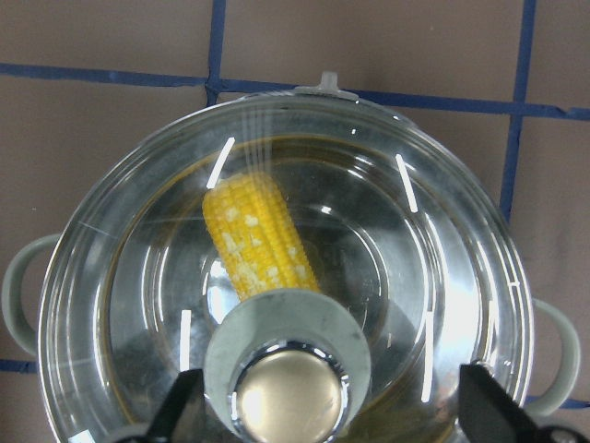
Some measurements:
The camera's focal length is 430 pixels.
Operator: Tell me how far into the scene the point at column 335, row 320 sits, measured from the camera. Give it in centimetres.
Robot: Roughly 17.5 centimetres from the viewpoint.
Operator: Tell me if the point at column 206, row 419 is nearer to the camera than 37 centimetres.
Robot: Yes
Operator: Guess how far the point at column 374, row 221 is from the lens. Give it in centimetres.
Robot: Maybe 26.8 centimetres.
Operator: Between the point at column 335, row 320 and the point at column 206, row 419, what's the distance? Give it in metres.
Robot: approx 0.073 metres
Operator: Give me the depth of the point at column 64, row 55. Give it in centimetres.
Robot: Maybe 34.8 centimetres.
